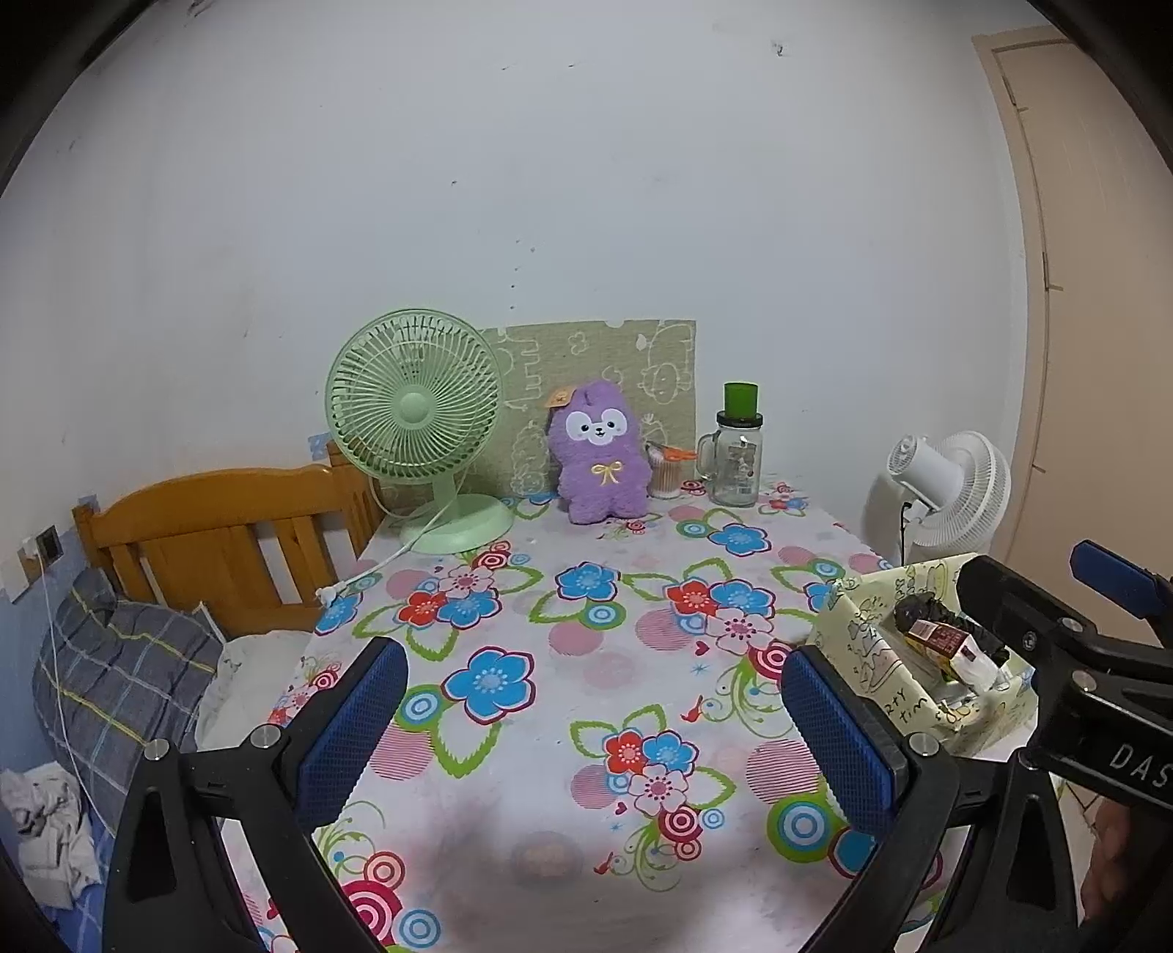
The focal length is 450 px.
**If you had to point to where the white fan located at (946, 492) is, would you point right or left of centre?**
right

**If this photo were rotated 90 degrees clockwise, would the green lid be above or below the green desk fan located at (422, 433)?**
below

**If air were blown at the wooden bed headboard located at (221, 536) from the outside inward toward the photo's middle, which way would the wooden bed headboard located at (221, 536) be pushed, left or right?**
right

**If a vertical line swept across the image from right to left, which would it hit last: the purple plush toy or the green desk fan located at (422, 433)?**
the green desk fan

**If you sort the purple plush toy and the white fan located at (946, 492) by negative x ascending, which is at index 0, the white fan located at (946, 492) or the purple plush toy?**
the white fan

